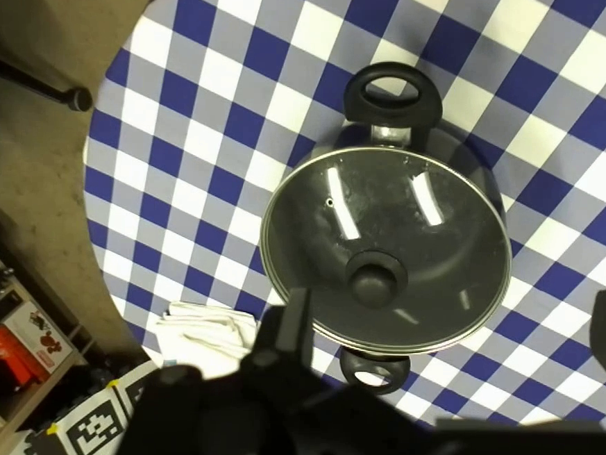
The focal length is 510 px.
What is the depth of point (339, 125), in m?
0.539
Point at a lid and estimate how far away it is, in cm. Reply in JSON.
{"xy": [383, 230], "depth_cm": 49.4}
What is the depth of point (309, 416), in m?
0.093
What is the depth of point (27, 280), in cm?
208.2
